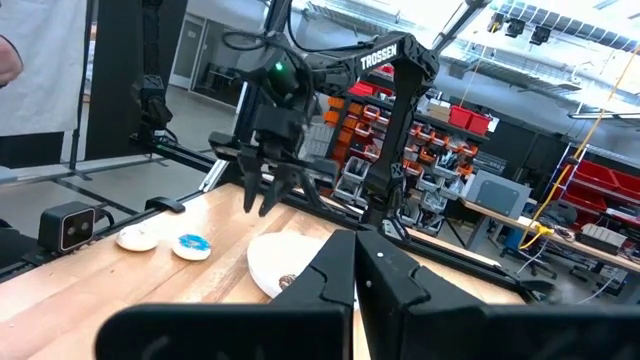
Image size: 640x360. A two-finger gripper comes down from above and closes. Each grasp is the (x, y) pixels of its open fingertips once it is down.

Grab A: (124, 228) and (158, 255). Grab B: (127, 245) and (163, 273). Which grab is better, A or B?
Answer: A

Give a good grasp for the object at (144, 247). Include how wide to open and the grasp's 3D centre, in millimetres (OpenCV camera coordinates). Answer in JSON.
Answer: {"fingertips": [[115, 255], [156, 229]], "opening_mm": 85, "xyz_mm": [-242, 78, 425]}

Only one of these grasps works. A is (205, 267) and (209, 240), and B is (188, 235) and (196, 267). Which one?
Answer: B

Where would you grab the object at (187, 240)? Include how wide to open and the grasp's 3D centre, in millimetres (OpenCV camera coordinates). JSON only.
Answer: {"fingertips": [[165, 246], [216, 254]], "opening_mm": 69, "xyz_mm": [-179, 96, 448]}

